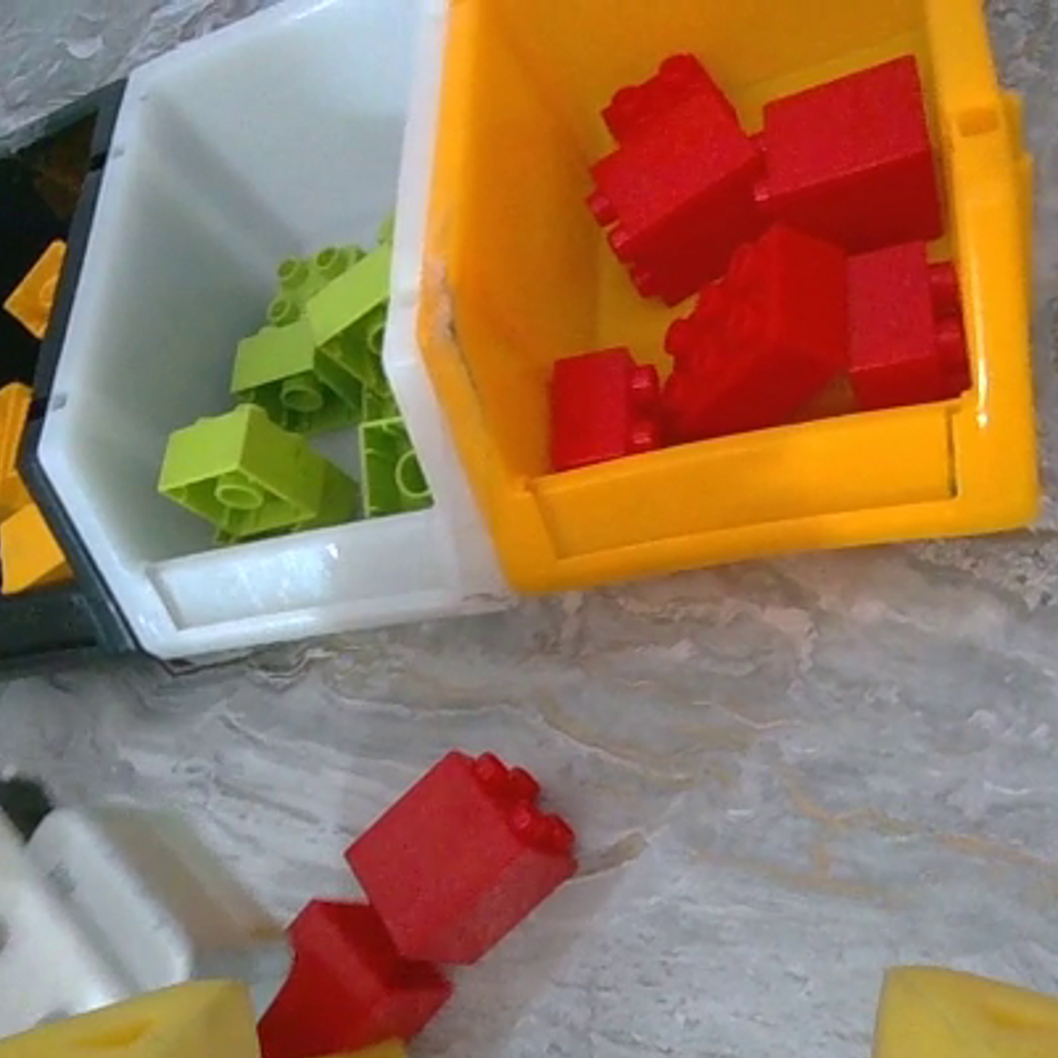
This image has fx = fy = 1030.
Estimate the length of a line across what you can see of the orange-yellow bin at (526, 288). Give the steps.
Actual size ≈ 12.3 cm
Opposite edges: (419, 297), (1026, 282)
Apparent size = √((1026 - 419)² + (297 - 282)²) = 607 px
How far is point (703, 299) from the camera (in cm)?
24.7
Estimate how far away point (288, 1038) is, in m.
0.243
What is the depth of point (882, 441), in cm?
21.0
